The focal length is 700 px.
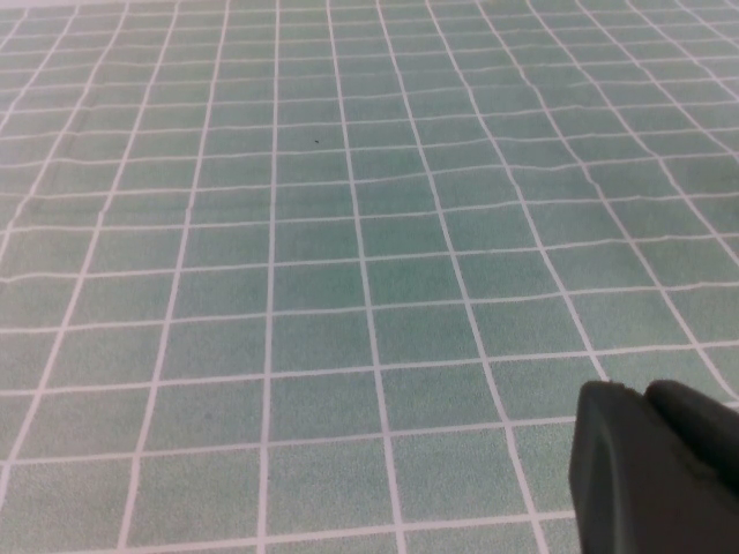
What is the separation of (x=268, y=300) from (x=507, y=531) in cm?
14.5

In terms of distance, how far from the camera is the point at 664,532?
0.237 feet

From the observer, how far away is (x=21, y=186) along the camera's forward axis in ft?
1.287

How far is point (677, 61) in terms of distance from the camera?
0.501m

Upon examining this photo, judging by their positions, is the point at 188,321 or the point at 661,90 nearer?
the point at 188,321

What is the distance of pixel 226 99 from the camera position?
18.45 inches

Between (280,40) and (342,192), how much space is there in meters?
0.220

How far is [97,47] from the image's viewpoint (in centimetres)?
53.8

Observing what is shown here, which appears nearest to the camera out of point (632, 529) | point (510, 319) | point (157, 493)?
point (632, 529)

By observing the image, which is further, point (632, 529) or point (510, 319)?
point (510, 319)

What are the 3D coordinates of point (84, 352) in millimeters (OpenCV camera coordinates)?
(-116, 25, 291)

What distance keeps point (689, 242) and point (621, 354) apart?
0.309 feet

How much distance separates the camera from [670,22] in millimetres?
557

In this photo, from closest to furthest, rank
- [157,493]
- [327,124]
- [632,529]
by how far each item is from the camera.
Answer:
[632,529]
[157,493]
[327,124]

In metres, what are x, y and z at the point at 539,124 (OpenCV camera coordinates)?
(0.108, -0.105, 0.437)

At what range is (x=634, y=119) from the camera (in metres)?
0.438

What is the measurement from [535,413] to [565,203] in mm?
148

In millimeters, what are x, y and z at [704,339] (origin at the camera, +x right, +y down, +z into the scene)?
(141, 20, 294)

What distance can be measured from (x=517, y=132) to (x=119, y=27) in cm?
34.2

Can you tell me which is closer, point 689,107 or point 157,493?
point 157,493

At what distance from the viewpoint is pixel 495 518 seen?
0.757 feet

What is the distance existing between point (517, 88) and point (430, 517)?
334 mm

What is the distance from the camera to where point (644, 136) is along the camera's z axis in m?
0.422
